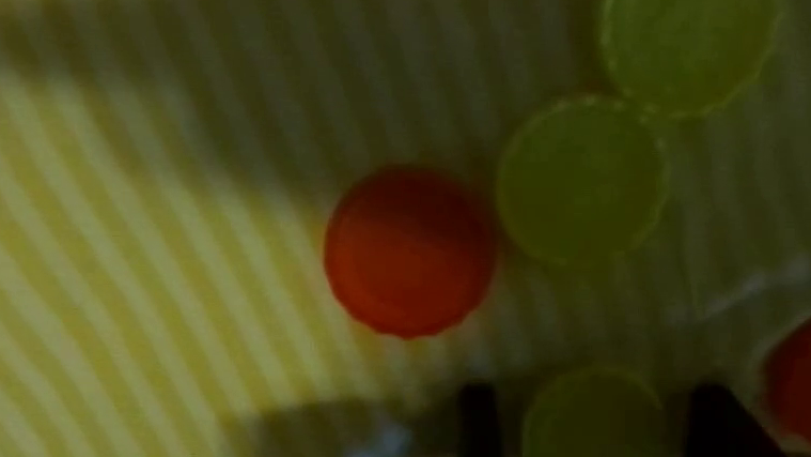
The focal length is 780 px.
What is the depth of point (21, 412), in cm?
15.2
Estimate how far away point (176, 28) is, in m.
0.127
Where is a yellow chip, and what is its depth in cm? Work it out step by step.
Location: (591, 439)
Opposite edges: (521, 434), (670, 434)
Apparent span = 670 - 521 = 149 px
Physical span ≈ 3.1 cm
Distance from the camera = focal length * physical span / apparent span = 780 * 3.1 / 149 = 16.2 cm
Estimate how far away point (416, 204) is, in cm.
14.0
